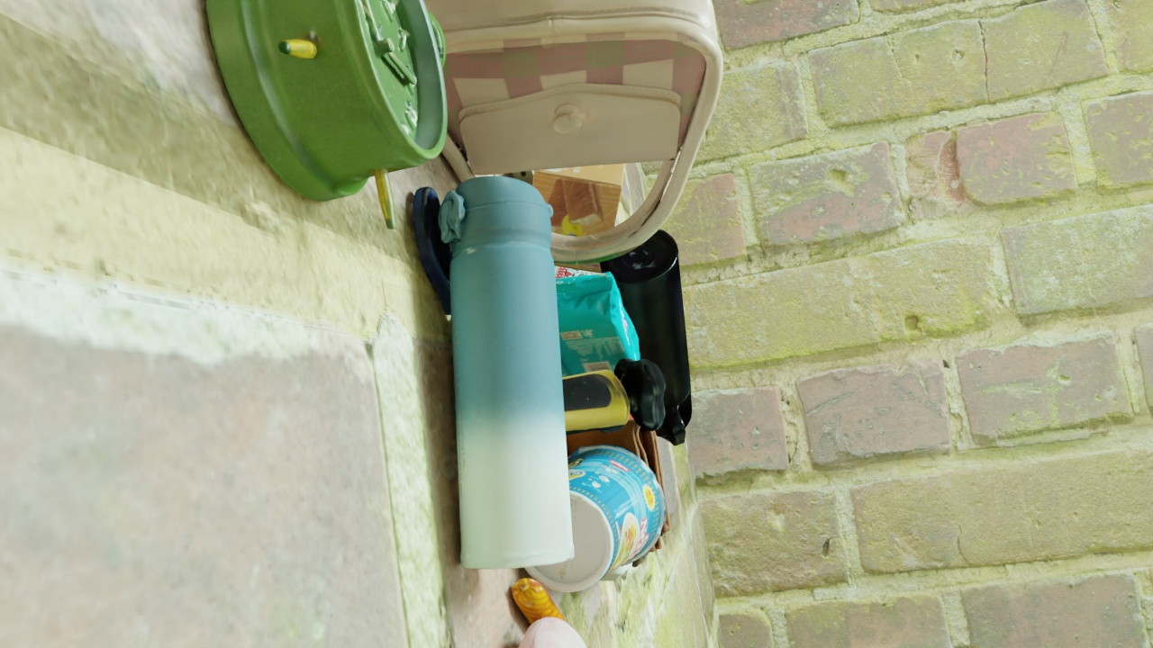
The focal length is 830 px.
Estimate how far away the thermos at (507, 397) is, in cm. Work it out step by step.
Edge pixels: (495, 177), (517, 568)
Actual size across the line of sight ≈ 22.5 cm
Size in pixels = √((517 - 495)² + (568 - 177)²) = 392 px
Depth = focal length × actual size / size in pixels = 830 × 22.5 / 392 = 47.6 cm
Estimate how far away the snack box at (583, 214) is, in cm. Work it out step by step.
Edge pixels: (533, 185), (622, 185)
Actual size across the line of sight ≈ 8.1 cm
Size in pixels = 622 - 533 = 89 px
Depth = focal length × actual size / size in pixels = 830 × 8.1 / 89 = 75.5 cm
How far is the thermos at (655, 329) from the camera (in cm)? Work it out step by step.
Edge pixels: (619, 256), (682, 443)
Actual size across the line of sight ≈ 18.6 cm
Size in pixels = √((682 - 619)² + (443 - 256)²) = 197 px
Depth = focal length × actual size / size in pixels = 830 × 18.6 / 197 = 78.4 cm
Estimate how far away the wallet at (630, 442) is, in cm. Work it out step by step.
Edge pixels: (566, 436), (661, 549)
Actual size across the line of sight ≈ 12.7 cm
Size in pixels = √((661 - 566)² + (549 - 436)²) = 148 px
Depth = focal length × actual size / size in pixels = 830 × 12.7 / 148 = 71.2 cm
